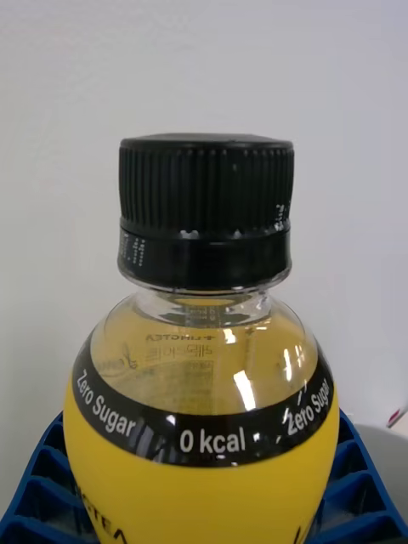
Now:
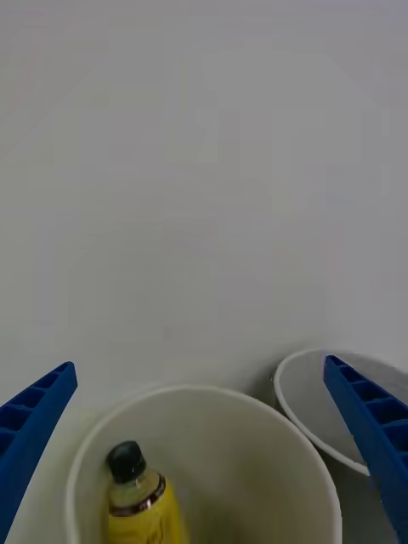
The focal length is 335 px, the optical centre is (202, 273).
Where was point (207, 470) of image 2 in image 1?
out of view
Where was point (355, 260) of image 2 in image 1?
[360, 313]
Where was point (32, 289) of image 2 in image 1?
out of view
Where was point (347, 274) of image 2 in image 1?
[351, 333]
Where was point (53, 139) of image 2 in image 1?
out of view
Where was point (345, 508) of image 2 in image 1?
out of view
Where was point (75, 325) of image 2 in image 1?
out of view
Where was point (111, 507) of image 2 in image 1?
out of view
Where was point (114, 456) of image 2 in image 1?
out of view
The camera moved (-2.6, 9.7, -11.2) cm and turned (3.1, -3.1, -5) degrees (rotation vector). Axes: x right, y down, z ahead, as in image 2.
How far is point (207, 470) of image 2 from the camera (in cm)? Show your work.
In image 1: out of view, so can't triangulate
Estimated depth ≈ 36.1 cm
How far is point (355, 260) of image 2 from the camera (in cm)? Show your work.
In image 1: (360, 313)
Lens distortion: small
With the camera's turn undone = (360, 313) rotated by (-3.1, 3.1, 5) degrees = (379, 348)
Parallax in y = 348 - 260 = 88 px
Pixels from centre = 348 - 273 = 75 px
Depth = (focal length * move down - pixels from centre * move ahead) / parallax = (335 * 9.7 - 75 * (-11.2)) / 88 = (3249.5 - (-840)) / 88 = 4089.5 / 88 = 46.5 cm
